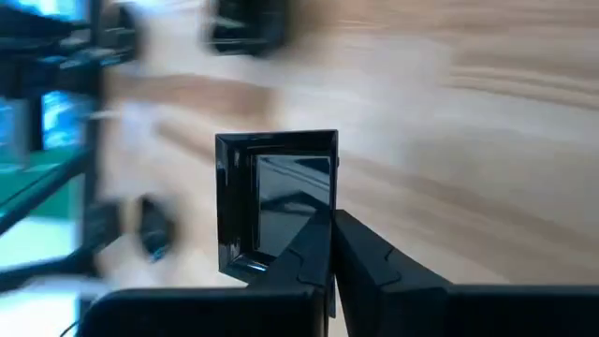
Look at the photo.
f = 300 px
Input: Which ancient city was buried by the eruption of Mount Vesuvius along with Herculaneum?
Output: Pompeii was buried along with Herculaneum in 79 AD.
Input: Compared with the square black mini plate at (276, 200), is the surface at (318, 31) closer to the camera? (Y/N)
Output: N
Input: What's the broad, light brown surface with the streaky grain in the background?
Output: A wooden tabletop
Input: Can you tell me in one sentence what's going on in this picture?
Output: A black gripper is holding a small, shiny square dish above a blurry wooden surface with a few dark objects on it.
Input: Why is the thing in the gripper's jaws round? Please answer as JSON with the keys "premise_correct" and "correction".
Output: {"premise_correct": false, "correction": "The thing in the gripper's jaws is square, not round."}
